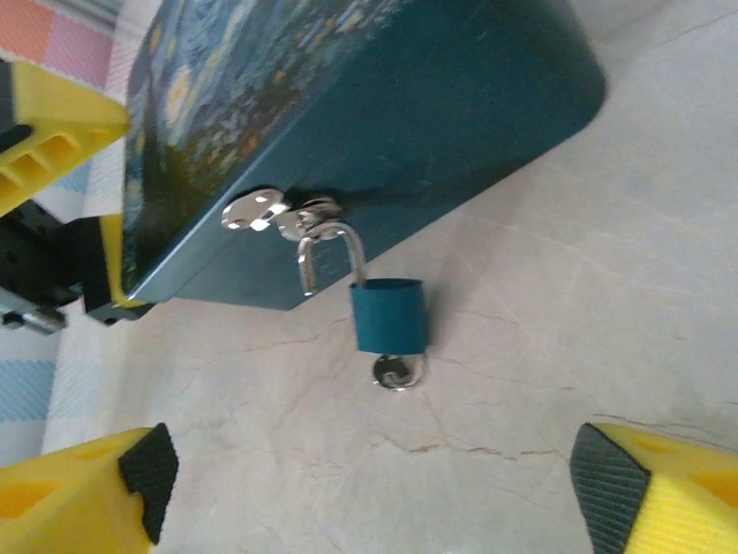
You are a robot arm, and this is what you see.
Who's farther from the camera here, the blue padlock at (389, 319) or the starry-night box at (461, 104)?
the blue padlock
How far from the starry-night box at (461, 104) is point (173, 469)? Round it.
11 centimetres
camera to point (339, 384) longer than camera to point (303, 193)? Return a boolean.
true
